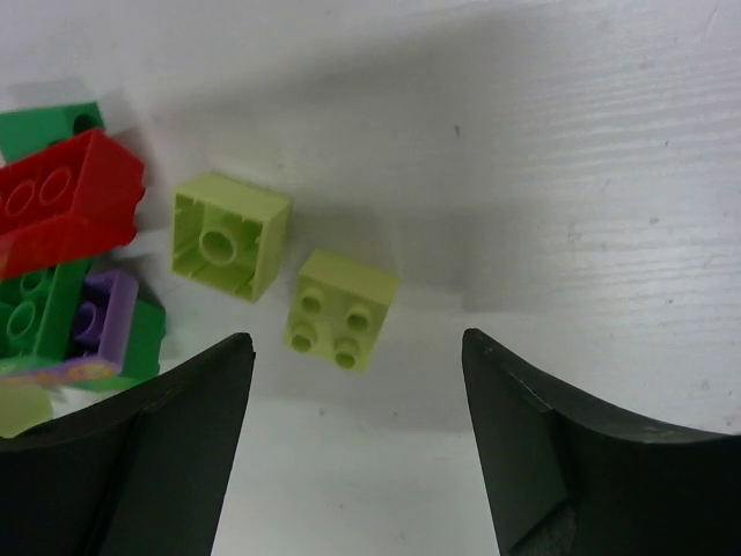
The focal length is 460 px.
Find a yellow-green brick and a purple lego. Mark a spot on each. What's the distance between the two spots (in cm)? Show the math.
Yellow-green brick: at (229, 226), depth ≈ 14.3 cm
Purple lego: at (101, 327), depth ≈ 15.2 cm
Offset in the image plane ≈ 5.7 cm
Depth offset = 15.2 - 14.3 = 0.9 cm
Straight-line distance = √(offset in the image plane² + depth offset²) = √(5.7² + 0.9²) = 5.8 cm
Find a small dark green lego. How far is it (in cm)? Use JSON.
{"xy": [29, 130], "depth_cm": 14.7}
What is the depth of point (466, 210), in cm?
14.5
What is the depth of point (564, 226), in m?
0.141
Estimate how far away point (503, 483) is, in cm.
10.3
